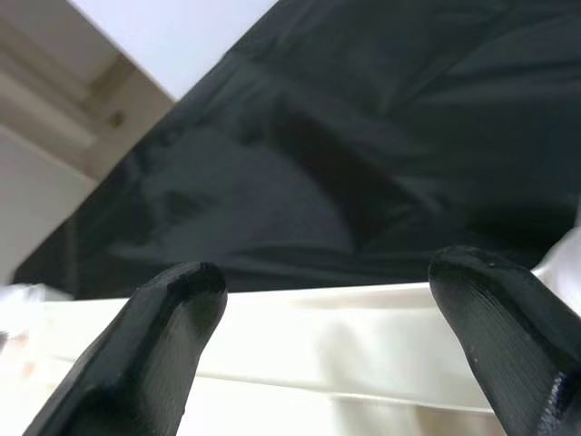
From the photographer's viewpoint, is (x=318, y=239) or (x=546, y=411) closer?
(x=546, y=411)

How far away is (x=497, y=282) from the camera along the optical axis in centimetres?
7.2

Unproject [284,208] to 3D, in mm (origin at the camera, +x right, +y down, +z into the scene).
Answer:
(-7, -8, 310)

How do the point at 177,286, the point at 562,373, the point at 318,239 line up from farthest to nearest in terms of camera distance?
the point at 318,239
the point at 177,286
the point at 562,373

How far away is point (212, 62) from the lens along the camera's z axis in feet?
1.82

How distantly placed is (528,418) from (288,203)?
25.5cm

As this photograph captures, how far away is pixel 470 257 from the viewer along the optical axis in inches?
3.31

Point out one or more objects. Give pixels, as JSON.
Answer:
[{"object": "beige strip", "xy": [45, 102]}]

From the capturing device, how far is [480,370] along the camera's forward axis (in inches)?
3.11

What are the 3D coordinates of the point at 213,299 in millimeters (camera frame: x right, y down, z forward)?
(-20, 20, 92)

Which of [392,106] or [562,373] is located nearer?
[562,373]

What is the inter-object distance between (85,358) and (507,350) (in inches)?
3.00

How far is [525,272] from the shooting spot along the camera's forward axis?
0.08 m

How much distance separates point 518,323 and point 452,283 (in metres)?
0.02

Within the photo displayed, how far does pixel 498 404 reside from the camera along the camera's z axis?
7.3cm

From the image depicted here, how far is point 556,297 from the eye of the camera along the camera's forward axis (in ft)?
0.23

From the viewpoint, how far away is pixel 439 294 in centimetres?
9.7
